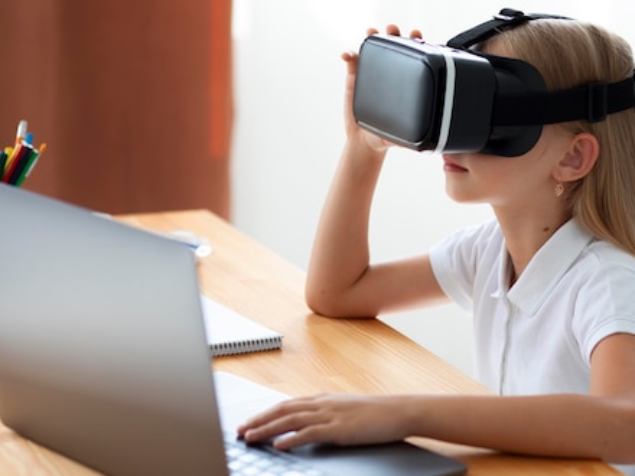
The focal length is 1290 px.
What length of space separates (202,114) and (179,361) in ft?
7.47

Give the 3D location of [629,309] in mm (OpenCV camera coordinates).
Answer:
(315, 72, 1297)

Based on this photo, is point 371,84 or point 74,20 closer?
point 371,84

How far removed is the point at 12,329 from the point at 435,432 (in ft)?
1.24

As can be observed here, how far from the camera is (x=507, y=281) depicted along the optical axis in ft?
5.04

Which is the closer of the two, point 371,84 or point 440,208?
point 371,84

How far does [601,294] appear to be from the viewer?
52.7 inches

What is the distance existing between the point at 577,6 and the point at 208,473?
2.11 meters

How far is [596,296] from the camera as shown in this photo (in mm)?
1347

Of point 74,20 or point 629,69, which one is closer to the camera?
point 629,69

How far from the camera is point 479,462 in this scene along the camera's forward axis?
3.66 feet

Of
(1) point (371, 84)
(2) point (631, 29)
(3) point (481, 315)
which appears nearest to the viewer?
(1) point (371, 84)

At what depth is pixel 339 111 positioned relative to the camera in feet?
10.2

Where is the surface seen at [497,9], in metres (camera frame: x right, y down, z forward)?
(0.40, -0.52, 2.91)

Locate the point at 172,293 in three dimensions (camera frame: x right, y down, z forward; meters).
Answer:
(-0.10, 0.04, 0.91)

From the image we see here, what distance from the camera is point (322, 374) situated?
1383 mm

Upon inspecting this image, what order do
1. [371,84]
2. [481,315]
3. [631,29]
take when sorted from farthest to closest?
[631,29]
[481,315]
[371,84]

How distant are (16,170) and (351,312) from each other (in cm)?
48

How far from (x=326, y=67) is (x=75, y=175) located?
2.19 feet

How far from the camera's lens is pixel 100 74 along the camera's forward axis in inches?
123

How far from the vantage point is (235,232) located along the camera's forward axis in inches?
79.6

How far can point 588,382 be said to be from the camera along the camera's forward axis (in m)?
1.41

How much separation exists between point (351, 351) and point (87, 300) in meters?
0.52
